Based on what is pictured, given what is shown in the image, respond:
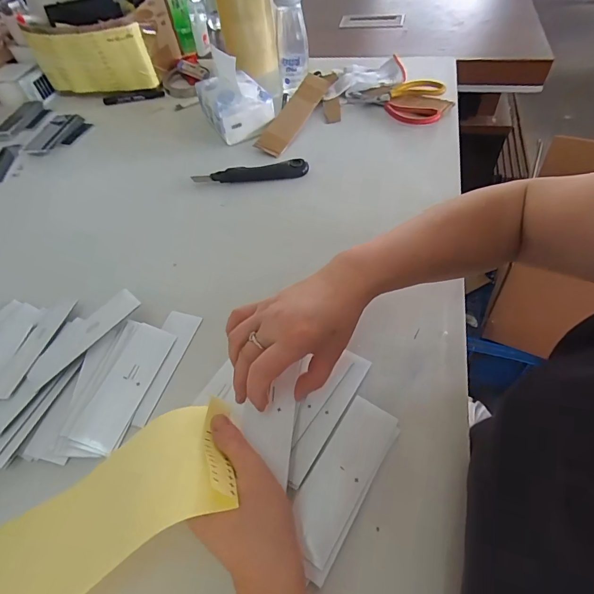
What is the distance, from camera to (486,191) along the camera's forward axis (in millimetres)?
367

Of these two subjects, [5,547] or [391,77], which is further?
[391,77]

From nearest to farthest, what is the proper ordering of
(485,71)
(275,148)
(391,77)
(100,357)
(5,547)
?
(5,547), (100,357), (275,148), (391,77), (485,71)

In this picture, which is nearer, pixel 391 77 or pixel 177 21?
pixel 391 77

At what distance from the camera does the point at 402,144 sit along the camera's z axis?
626 mm

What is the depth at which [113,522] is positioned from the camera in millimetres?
271

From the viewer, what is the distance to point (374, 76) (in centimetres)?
71.8

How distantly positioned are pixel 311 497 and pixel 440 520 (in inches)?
4.31

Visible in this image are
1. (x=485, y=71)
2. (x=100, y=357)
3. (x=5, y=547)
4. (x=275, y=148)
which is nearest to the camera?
(x=5, y=547)

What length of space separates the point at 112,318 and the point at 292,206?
29.1 centimetres

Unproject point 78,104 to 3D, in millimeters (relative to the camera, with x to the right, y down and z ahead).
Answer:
(-463, -409, 800)

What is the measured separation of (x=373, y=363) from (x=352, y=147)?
0.403 m

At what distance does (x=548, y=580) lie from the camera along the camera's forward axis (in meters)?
0.195

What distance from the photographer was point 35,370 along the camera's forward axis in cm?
40.7

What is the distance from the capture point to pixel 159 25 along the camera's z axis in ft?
2.565

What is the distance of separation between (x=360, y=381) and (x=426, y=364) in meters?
0.074

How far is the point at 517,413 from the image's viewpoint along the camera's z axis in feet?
0.867

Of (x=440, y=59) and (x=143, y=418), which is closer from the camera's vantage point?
(x=143, y=418)

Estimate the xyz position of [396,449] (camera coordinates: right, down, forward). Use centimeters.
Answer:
(9.1, 14.0, 34.4)

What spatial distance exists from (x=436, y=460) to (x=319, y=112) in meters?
0.608

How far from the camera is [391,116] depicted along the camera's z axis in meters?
0.657

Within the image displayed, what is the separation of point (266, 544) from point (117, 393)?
232 mm

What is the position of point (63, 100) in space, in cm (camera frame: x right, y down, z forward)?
(-50.4, -42.3, 81.2)
